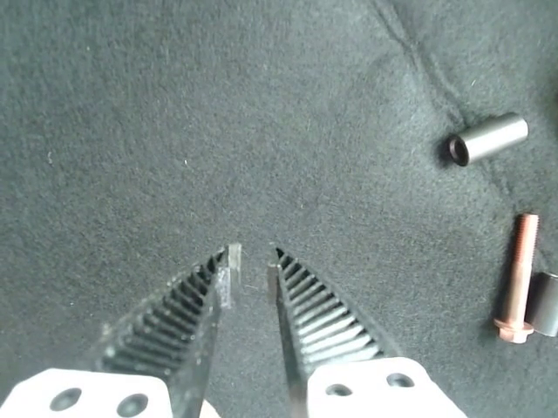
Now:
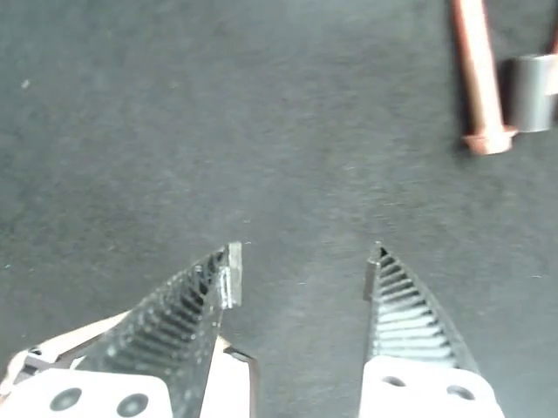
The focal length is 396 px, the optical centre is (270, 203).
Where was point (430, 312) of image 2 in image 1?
on the gripper
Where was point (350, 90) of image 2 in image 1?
[424, 253]
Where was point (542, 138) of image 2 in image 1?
[547, 341]
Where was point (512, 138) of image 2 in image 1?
[529, 334]
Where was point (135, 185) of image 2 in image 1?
hidden
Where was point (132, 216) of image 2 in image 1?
hidden
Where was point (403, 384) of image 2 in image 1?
on the gripper
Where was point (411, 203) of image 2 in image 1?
[436, 359]
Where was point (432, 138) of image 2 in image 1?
[470, 313]
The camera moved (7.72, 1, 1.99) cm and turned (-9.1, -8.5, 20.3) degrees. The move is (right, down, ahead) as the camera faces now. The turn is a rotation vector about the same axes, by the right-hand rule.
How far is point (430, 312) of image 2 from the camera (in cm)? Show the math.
In image 1: it moves with the camera, so can't triangulate
Depth by eye ≈ 9.7 cm
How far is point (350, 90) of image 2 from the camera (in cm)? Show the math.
In image 1: (424, 253)
Lens distortion: small
Corrected for the turn = (424, 253) rotated by (9.1, 8.5, -20.3) degrees = (493, 121)
Parallax in x = 493 − 350 = 143 px
Pixels from centre = 493 − 270 = 223 px
Depth = (focal length × move right − pixels from centre × move ahead) / parallax = (396 × 7.72 − 223 × 1.99) / 143 = (3057.12 − 443.77) / 143 = 2613.35 / 143 = 18.3 cm
